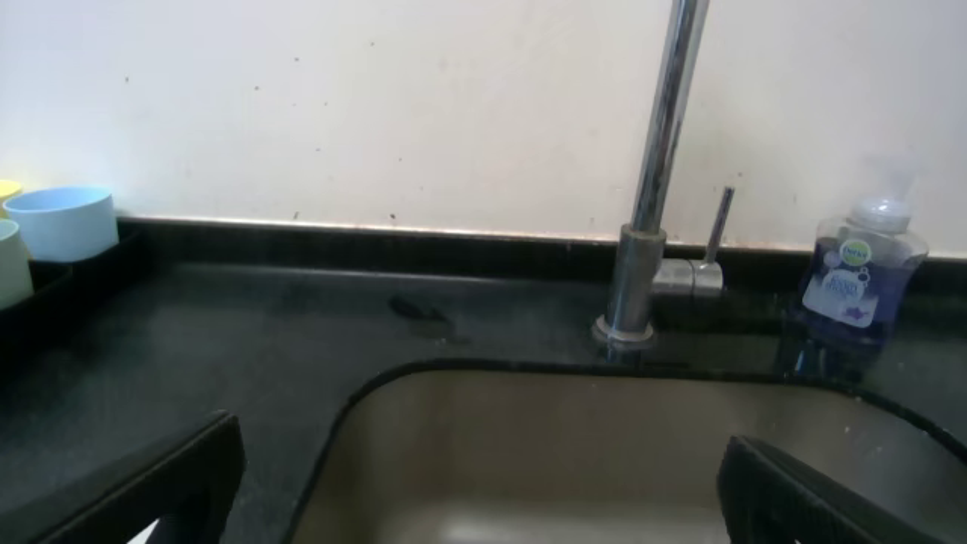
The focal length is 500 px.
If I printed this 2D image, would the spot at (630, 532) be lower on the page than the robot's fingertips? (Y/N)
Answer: Y
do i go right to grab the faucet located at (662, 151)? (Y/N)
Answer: Y
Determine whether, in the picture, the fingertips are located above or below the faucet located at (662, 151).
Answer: below
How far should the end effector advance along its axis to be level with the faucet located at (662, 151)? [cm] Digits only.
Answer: 30.4
